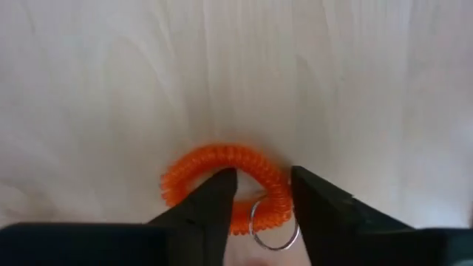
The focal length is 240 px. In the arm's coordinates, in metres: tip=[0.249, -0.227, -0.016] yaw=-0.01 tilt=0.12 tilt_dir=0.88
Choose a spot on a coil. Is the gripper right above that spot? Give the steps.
Coil: pixel (216, 156)
Going straight down, the gripper lands at: (260, 177)
Offset right in the image ≈ -0.020 m
Offset up in the image ≈ 0.016 m
Image right, in the arm's axes = (cos(yaw), sin(yaw)) = (cos(-0.01), sin(-0.01)) = (1.000, -0.010)
Image up, in the arm's axes = (-sin(yaw), cos(yaw)) = (0.010, 1.000)
Move = offset right * image right + offset up * image up = -0.020 * (1.000, -0.010) + 0.016 * (0.010, 1.000) = (-0.020, 0.016) m
New position = tip + move = (0.249, -0.227) + (-0.020, 0.016) = (0.229, -0.211) m
Length of the move = sqrt((-0.020)^2 + 0.016^2) = 0.026 m
Lined up (within 0.02 m)? 0.026 >= 0.02, so no
